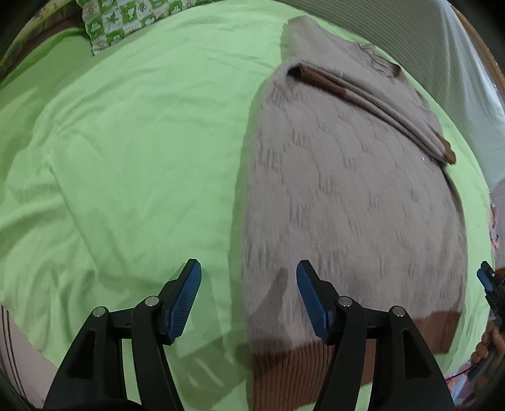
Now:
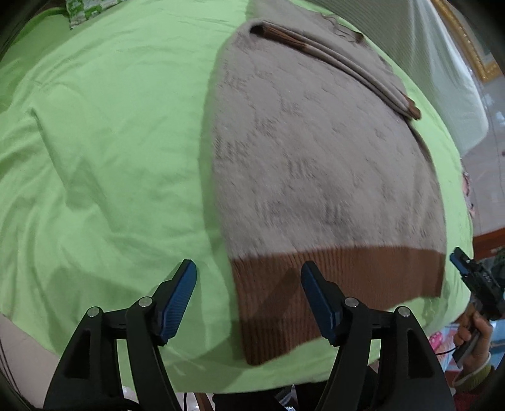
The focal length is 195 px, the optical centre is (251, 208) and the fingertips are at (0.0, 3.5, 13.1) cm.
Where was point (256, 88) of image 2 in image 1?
[293, 160]
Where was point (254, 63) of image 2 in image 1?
[290, 123]
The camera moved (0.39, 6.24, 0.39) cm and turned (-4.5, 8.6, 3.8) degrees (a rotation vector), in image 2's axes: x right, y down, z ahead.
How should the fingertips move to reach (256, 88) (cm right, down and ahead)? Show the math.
In image 1: (293, 160)
Lens distortion: too large to triangulate
Estimated depth ≈ 17.5 cm
Right of the camera ≈ 0.5 cm
Down from the camera ≈ -12.5 cm
From the fingertips = (right, down, depth) - fingertips = (0.5, -12.5, 17.5) - (0.0, 3.5, 13.1) = (0.5, -16.0, 4.4) cm
Would the fingertips close on that exact spot? no
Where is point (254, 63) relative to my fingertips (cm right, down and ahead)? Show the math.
In image 1: (290, 123)
Lens distortion: too large to triangulate
Estimated depth ≈ 18.7 cm
Right of the camera ≈ 0.3 cm
Down from the camera ≈ -17.4 cm
From the fingertips = (right, down, depth) - fingertips = (0.3, -17.4, 18.7) - (0.0, 3.5, 13.1) = (0.3, -20.9, 5.6) cm
Would the fingertips close on that exact spot? no
